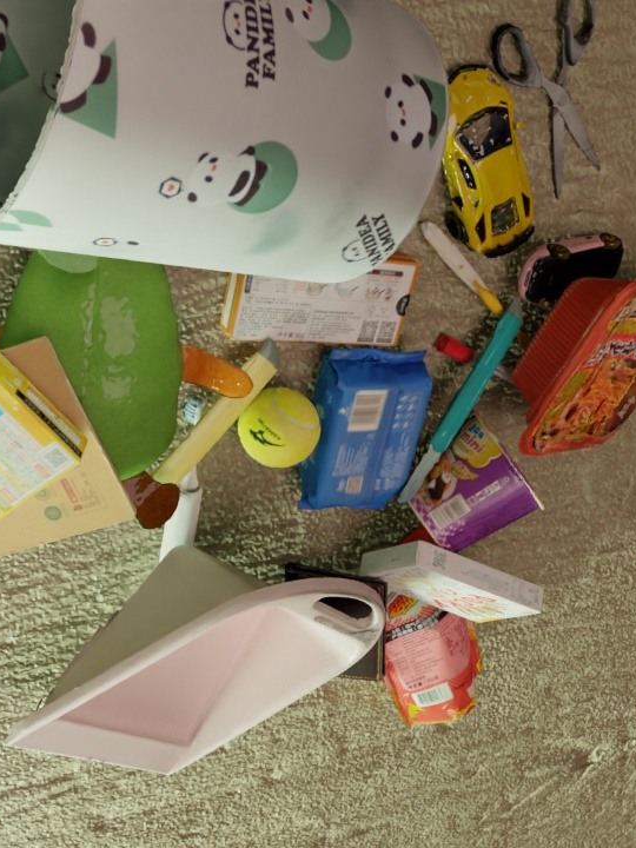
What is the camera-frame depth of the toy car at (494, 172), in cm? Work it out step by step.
Opposite edges: (482, 65), (492, 257)
Actual size parallel to the image plane ≈ 15.2 cm
Size in pixels = √((492 − 482)² + (257 − 65)²) = 192 px
Focal length ≈ 1080 px
Distance from the camera = focal length × actual size ÷ size in pixels = 1080 × 15.2 ÷ 192 = 85.5 cm
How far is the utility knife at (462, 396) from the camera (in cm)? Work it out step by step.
Opposite edges: (521, 304), (404, 503)
Actual size parallel to the image plane ≈ 20.1 cm
Size in pixels = √((521 − 404)² + (503 − 304)²) = 231 px
Distance from the camera = focal length × actual size ÷ size in pixels = 1080 × 20.1 ÷ 231 = 94.0 cm
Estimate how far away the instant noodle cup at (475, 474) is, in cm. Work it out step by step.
Opposite edges: (469, 417), (531, 513)
Actual size parallel to the image plane ≈ 10.4 cm
Size in pixels = √((531 − 469)² + (513 − 417)²) = 114 px
Distance from the camera = focal length × actual size ÷ size in pixels = 1080 × 10.4 ÷ 114 = 98.5 cm
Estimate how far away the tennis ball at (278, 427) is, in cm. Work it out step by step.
Opposite edges: (236, 427), (321, 427)
Actual size parallel to the image plane ≈ 6.8 cm
Size in pixels = 321 − 236 = 85 px
Distance from the camera = focal length × actual size ÷ size in pixels = 1080 × 6.8 ÷ 85 = 86.4 cm
